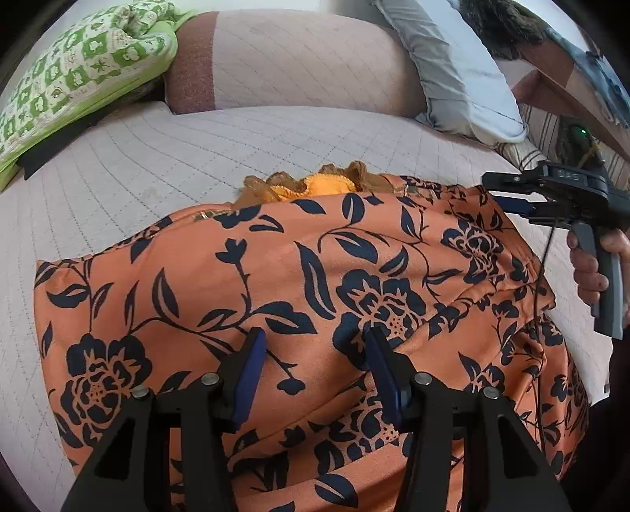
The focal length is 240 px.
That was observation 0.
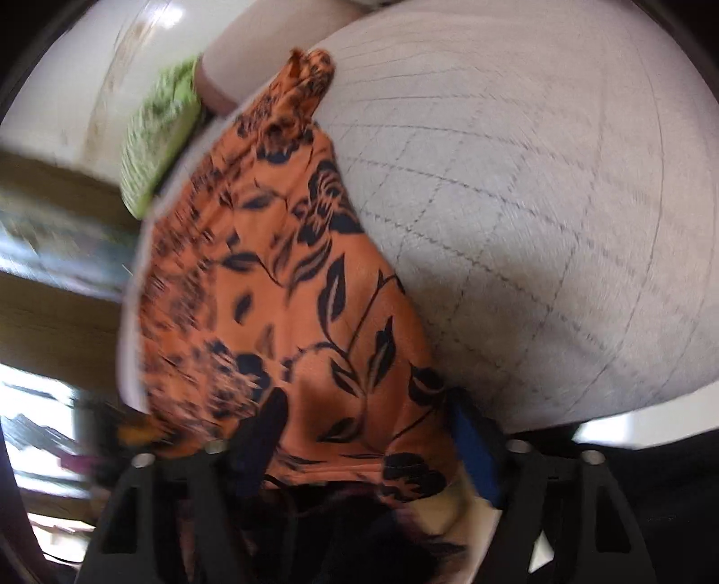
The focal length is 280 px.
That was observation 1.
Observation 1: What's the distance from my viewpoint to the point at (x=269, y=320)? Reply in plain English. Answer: That's 162 mm.
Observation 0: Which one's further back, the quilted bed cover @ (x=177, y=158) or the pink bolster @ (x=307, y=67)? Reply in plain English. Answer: The farther one is the pink bolster.
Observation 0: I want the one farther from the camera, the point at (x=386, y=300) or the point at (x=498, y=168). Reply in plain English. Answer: The point at (x=498, y=168).
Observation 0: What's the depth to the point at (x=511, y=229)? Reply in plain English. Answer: It's roughly 186 mm from the lens.
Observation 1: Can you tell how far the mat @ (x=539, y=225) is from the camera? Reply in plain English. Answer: Looks like 91 mm.
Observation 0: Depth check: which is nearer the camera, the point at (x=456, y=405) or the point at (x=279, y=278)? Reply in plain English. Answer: The point at (x=456, y=405), by the look of it.
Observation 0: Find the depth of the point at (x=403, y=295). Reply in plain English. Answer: 149 mm.
